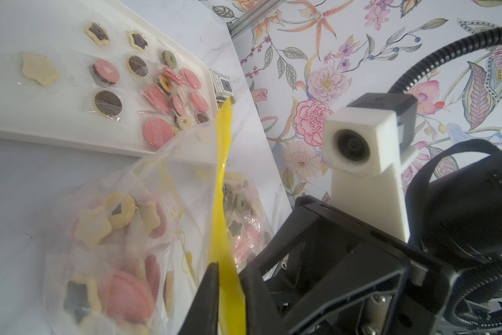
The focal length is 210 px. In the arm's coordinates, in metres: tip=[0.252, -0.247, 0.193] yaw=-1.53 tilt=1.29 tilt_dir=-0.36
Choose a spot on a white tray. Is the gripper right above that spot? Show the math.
White tray: pixel (34, 11)
Where the gripper would land: (67, 293)
Error right in the picture ≈ -0.134 m
Error up in the picture ≈ 0.239 m
Picture right, in the arm's axes = (cos(yaw), sin(yaw)) = (cos(-1.53), sin(-1.53)) = (0.041, -0.999)
Picture up, in the arm's axes = (-sin(yaw), cos(yaw)) = (0.999, 0.041)
Move = error right · picture right + error up · picture up = -0.134 · (0.041, -0.999) + 0.239 · (0.999, 0.041) = (0.233, 0.144) m
New position = tip + move = (0.252, -0.247) + (0.233, 0.144) = (0.485, -0.103) m
Length of the move = √(0.233² + 0.144²) = 0.274 m
Lined up (within 0.02 m)? 0.274 ≥ 0.02, so no
